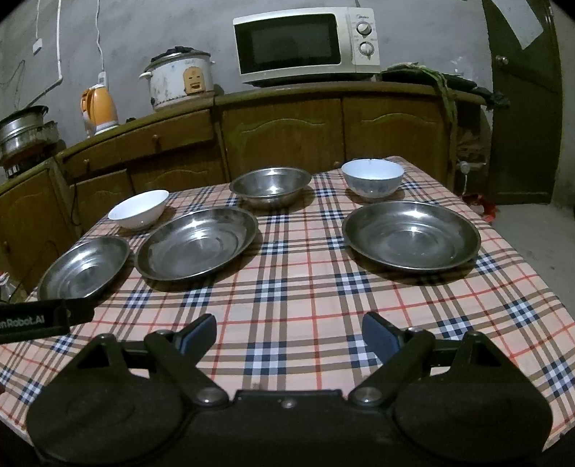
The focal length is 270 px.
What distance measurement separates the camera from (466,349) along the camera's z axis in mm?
66

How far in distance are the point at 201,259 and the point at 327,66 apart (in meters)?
0.720

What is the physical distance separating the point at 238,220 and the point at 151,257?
0.543 feet

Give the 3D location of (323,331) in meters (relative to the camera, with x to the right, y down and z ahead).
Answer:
(0.037, 0.100, 0.262)

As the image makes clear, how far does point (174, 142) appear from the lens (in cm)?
79.1

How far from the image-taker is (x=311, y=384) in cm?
21.0

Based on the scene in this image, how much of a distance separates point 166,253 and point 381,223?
0.370 meters

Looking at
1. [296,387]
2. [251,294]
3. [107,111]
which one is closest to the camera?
[296,387]

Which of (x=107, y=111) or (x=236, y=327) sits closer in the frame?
(x=236, y=327)

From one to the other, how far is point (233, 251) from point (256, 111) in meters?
0.535

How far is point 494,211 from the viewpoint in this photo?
99.9 centimetres

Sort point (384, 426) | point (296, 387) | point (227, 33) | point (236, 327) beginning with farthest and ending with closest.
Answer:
point (227, 33) > point (236, 327) > point (296, 387) > point (384, 426)

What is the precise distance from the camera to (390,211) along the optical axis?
45.1 cm

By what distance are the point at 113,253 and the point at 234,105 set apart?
0.558 meters

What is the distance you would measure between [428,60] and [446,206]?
104.8 centimetres

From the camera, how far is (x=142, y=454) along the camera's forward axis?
3.1 cm

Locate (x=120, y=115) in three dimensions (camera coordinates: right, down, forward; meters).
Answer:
(-0.930, -0.681, 1.195)

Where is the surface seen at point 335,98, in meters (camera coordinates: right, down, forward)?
(0.144, -0.408, 0.731)

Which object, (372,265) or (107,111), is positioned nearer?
(372,265)

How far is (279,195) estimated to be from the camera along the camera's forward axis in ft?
1.611

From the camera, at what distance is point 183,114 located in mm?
758

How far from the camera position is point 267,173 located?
0.607 meters

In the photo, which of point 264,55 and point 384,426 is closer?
point 384,426
